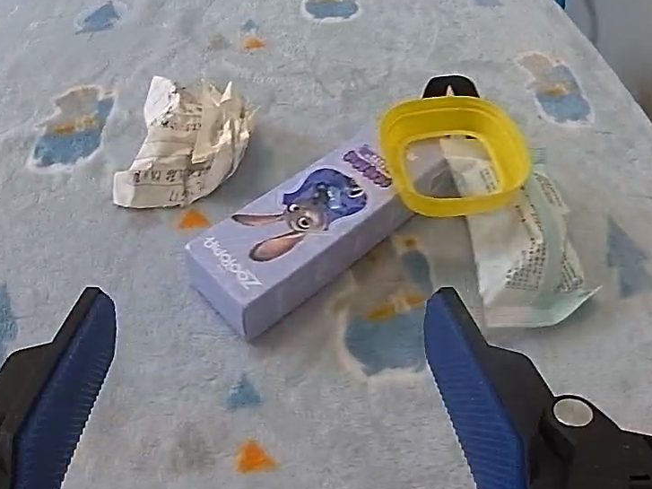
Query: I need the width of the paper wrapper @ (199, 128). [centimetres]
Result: 5.1
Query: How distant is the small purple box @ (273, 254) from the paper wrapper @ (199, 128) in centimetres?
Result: 9.4
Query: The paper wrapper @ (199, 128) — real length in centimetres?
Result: 7.3
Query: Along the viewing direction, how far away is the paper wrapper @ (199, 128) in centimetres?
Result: 29.9
